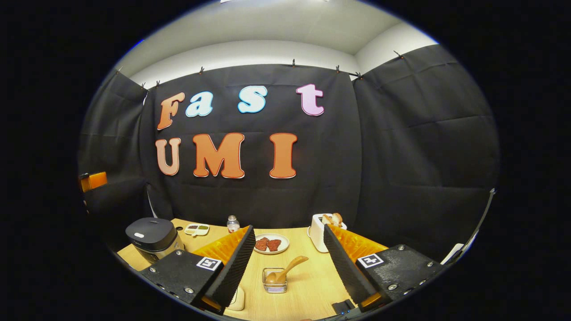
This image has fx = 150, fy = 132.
Input: What is the direct line distance between the two-part dish at x=196, y=229 and the small bottle at x=232, y=224?
Output: 13.3 in
Input: Where along the depth axis is the white toaster at x=319, y=229, counting from the camera?
Output: 21.7 in
Input: Is the wooden spoon at x=285, y=270 further back in the scene than the spot at pixel x=304, y=211? Answer yes or no.
Output: no
Input: Relative to the camera, is the spot at pixel x=369, y=193 nearer than the two-part dish at x=196, y=229? Answer yes or no.
Output: no
Input: How far from the camera would you say the spot at pixel x=391, y=83 is?
Output: 22.5 in
Input: camera to the small bottle at x=232, y=224 distance pls
Output: 23.8 in
Input: Say the depth of the spot at pixel x=331, y=133.
Output: 35.1 in
Input: Along the viewing direction, how far away is the spot at pixel x=289, y=232?
Output: 30.2 in
